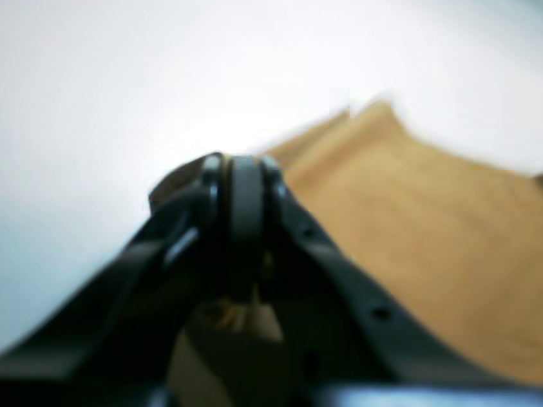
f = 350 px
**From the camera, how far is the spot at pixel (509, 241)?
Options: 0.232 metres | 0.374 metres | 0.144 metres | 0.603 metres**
0.374 metres

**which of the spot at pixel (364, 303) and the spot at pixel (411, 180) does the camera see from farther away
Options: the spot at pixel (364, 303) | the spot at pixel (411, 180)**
the spot at pixel (411, 180)

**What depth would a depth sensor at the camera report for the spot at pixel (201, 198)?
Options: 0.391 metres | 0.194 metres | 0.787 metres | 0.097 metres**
0.097 metres

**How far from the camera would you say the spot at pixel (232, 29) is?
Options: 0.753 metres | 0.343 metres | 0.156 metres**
0.343 metres

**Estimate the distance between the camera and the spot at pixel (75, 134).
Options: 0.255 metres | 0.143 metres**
0.255 metres

